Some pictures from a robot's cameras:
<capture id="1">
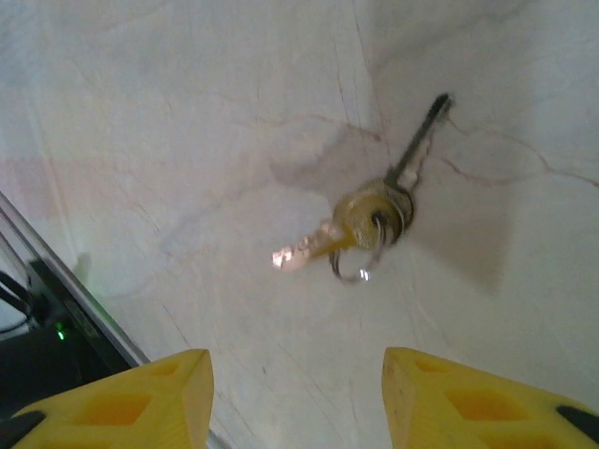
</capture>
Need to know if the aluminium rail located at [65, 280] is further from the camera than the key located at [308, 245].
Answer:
Yes
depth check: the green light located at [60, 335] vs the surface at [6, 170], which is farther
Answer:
The surface at [6, 170]
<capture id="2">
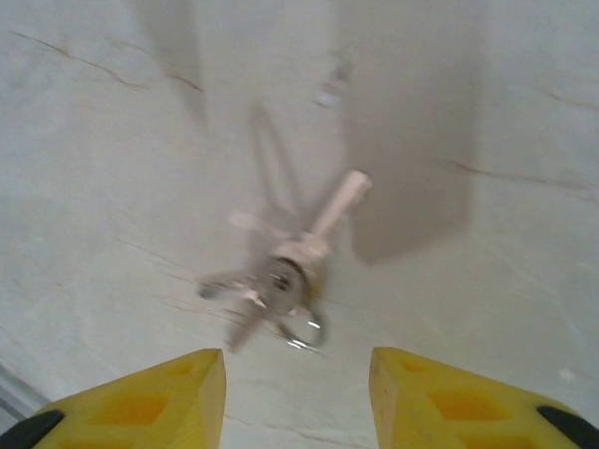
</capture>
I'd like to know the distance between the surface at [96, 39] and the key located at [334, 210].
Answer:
9 cm
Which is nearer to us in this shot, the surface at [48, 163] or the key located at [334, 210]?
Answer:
The key located at [334, 210]
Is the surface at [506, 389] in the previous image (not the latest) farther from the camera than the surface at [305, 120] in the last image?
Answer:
No
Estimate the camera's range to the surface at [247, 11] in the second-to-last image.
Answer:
13 cm
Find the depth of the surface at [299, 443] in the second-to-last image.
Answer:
15 cm
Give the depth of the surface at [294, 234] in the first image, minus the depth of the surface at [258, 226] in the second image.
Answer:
2 cm
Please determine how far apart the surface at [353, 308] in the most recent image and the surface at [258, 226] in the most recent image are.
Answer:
3 cm
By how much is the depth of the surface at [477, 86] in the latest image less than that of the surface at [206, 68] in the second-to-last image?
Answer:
6 cm
